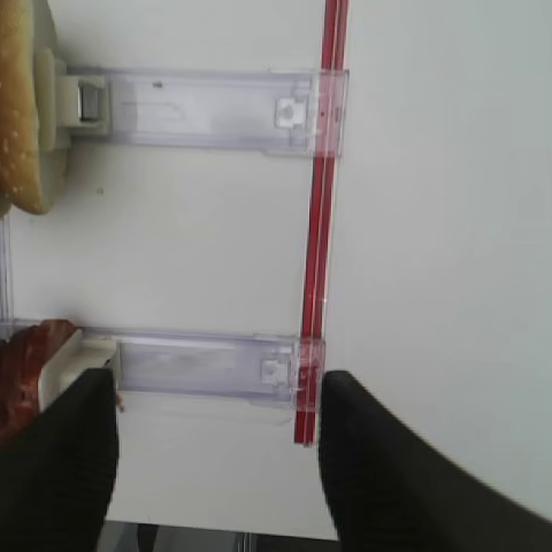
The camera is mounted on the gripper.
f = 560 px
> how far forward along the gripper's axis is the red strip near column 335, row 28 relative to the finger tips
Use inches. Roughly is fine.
The red strip near column 335, row 28 is 7 in ahead.
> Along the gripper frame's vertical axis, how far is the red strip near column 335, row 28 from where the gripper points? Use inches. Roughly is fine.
Shift 3 in up.
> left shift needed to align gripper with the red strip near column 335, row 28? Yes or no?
no
